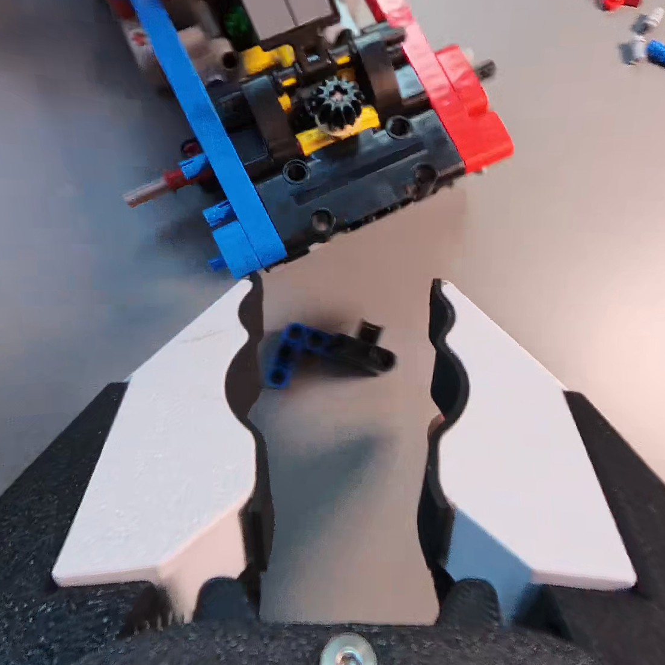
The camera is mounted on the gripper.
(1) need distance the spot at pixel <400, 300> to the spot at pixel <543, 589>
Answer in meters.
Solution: The estimated distance from the spot at pixel <543, 589> to the spot at pixel <400, 300> is 0.124 meters.
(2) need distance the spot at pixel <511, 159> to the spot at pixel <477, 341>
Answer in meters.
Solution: The estimated distance from the spot at pixel <477, 341> to the spot at pixel <511, 159> is 0.116 meters.
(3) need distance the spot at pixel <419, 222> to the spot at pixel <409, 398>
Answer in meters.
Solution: The estimated distance from the spot at pixel <409, 398> to the spot at pixel <419, 222> is 0.067 meters.
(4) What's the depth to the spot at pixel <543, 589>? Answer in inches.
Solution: The spot at pixel <543, 589> appears at a camera distance of 2.4 inches.
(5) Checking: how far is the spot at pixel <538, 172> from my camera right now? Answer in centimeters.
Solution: The estimated depth of the spot at pixel <538, 172> from the camera is 18.7 centimeters.
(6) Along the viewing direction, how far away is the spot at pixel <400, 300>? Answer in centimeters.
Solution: The spot at pixel <400, 300> lies at roughly 17.7 centimeters from the camera.
